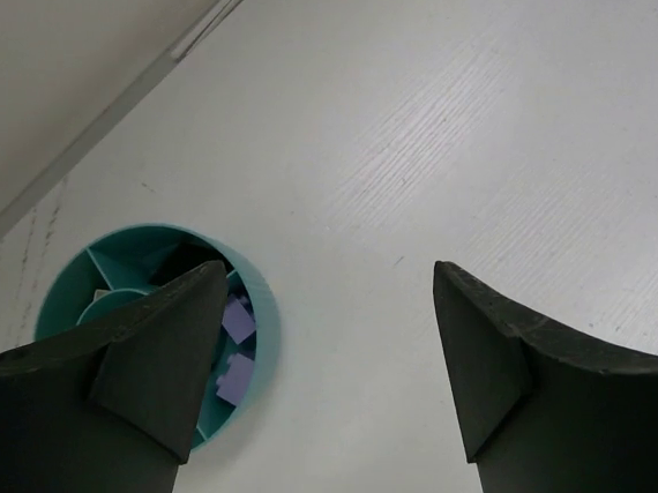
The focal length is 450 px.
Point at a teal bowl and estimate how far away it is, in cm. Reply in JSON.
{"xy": [111, 274], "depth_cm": 29.8}
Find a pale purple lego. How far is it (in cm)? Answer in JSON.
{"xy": [233, 382], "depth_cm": 30.7}
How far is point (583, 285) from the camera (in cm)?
35.7
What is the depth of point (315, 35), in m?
0.414
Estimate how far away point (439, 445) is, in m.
0.345
